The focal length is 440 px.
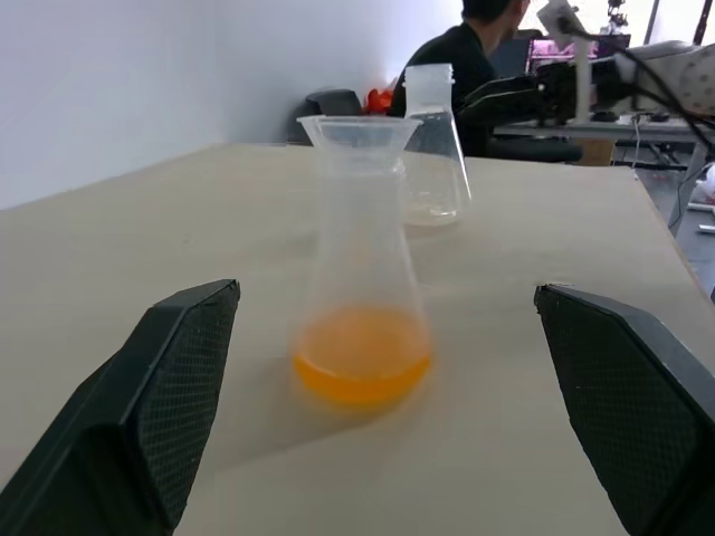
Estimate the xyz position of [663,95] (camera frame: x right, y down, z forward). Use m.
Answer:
(0.256, -0.147, 0.365)

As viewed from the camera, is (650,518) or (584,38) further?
(584,38)

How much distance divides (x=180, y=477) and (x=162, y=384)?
1.7 cm

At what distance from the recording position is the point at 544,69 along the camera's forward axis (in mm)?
396

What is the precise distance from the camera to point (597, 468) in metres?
0.077

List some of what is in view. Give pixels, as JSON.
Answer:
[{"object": "seated person", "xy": [457, 66]}, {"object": "orange liquid", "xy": [360, 357]}, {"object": "funnel", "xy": [360, 131]}]

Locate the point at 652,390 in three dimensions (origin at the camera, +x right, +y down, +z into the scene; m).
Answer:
(0.043, 0.018, 0.064)

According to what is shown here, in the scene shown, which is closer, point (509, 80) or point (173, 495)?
point (173, 495)

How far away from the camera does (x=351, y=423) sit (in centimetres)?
23.6

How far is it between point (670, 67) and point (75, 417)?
18.18 inches

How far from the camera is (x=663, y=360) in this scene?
6.4 cm

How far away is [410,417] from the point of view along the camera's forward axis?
24.0cm

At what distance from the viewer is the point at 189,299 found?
0.080 meters

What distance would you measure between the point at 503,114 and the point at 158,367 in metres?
0.423

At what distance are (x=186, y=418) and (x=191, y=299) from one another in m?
0.021

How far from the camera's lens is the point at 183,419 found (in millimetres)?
70

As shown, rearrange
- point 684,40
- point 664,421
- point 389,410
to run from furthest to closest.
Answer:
1. point 684,40
2. point 389,410
3. point 664,421

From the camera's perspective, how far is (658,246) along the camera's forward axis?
1.487ft
